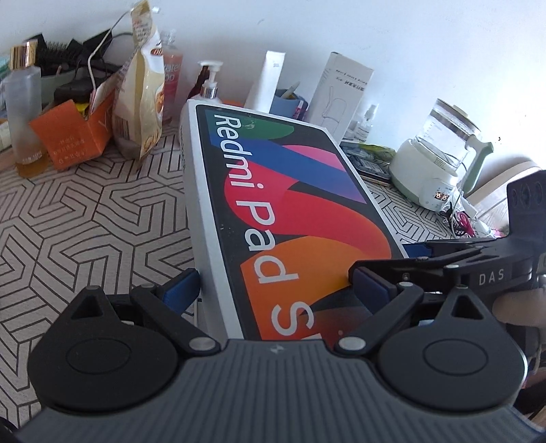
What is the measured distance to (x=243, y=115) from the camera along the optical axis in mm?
218

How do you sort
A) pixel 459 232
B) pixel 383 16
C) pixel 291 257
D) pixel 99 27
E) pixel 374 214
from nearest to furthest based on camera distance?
pixel 291 257
pixel 374 214
pixel 99 27
pixel 383 16
pixel 459 232

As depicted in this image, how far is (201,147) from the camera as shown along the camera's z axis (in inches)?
6.72

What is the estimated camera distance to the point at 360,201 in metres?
0.22

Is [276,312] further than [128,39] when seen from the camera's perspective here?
No

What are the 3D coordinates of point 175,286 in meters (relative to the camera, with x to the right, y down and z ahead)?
(-0.045, 0.034, 0.105)

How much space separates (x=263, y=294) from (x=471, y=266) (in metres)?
0.11

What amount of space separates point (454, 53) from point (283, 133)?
0.64m

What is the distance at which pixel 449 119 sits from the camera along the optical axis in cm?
41.2

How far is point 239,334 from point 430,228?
1.597 feet

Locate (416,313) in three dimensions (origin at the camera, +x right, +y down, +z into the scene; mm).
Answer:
(54, 39, 81)

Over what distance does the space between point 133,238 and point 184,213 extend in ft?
0.23

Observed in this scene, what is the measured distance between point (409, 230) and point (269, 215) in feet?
1.19

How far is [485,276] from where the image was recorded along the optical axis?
0.314ft

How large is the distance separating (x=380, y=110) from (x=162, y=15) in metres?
0.52

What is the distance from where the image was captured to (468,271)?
9.9cm

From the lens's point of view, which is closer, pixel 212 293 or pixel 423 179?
pixel 212 293

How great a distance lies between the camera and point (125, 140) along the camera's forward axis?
0.933 ft

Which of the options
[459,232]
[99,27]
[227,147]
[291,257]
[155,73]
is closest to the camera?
[291,257]

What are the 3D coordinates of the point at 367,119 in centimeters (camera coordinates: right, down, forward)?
(21.6, -21.5, 54.8)

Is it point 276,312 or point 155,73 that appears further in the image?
point 155,73

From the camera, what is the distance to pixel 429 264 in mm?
125

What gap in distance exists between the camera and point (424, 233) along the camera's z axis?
432 millimetres
